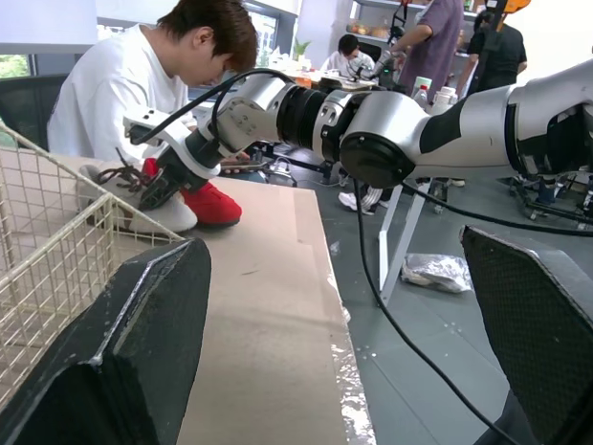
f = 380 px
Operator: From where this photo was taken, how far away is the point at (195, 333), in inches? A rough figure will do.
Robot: 3 in from the camera.
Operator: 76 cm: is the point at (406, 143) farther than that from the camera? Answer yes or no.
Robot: No.
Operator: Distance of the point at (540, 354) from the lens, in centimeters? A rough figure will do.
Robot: 7 cm or so.
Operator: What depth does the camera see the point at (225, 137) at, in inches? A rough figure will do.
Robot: 16 in, roughly.
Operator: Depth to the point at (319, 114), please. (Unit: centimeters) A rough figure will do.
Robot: About 36 cm.
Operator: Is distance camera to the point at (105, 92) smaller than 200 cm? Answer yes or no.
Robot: Yes.
